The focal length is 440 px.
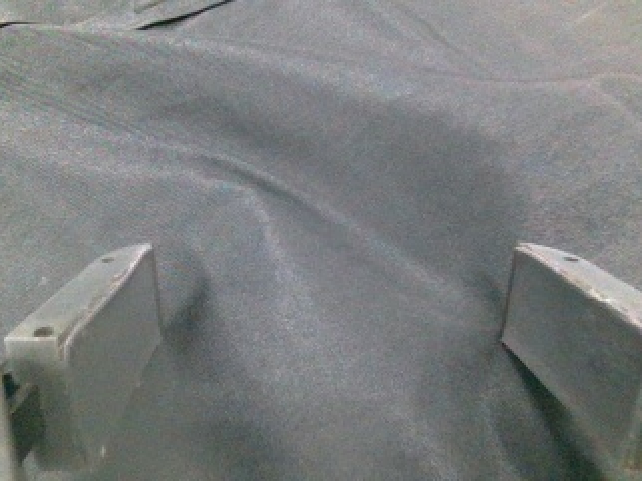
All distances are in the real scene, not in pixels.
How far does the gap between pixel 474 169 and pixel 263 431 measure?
0.378 feet

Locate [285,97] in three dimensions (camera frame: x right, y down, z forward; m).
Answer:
(-0.015, -0.058, 0.177)

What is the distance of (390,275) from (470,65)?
0.406 ft

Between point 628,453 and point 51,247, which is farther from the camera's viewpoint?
point 51,247

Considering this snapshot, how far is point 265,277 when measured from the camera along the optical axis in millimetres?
113

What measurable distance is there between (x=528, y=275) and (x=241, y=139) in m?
0.12

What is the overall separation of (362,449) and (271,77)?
14.5 cm

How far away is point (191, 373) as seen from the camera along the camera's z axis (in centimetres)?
10.0

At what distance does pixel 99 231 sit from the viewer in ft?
0.44

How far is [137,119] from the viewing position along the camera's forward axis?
0.18 m

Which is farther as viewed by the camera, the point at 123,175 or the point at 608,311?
the point at 123,175

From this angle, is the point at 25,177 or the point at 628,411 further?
the point at 25,177

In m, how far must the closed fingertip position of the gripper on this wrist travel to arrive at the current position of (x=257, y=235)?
0.03

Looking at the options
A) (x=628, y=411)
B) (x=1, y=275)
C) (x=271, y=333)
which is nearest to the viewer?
(x=628, y=411)

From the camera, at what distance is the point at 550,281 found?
8.4cm

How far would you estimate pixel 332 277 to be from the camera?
0.12 metres

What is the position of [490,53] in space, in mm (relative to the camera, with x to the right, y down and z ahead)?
(76, -84, 200)

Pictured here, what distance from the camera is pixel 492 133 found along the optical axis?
0.17 m

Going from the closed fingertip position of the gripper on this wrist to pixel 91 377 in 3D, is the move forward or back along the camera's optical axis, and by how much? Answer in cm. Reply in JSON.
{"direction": "back", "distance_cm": 4.7}

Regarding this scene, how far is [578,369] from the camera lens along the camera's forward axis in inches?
3.08

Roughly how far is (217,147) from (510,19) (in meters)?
0.15

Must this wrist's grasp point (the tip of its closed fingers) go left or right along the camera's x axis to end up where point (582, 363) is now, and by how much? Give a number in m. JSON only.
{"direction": "right", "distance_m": 0.043}

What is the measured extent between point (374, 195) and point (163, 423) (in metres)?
0.09

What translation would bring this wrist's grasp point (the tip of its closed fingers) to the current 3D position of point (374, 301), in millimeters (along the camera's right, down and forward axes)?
(12, 7, 1)

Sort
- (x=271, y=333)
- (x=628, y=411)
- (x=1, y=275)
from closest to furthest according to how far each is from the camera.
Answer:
(x=628, y=411) → (x=271, y=333) → (x=1, y=275)

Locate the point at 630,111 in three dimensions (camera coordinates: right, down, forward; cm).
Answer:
(12.0, -5.0, 17.7)

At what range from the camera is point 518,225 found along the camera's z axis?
0.414ft
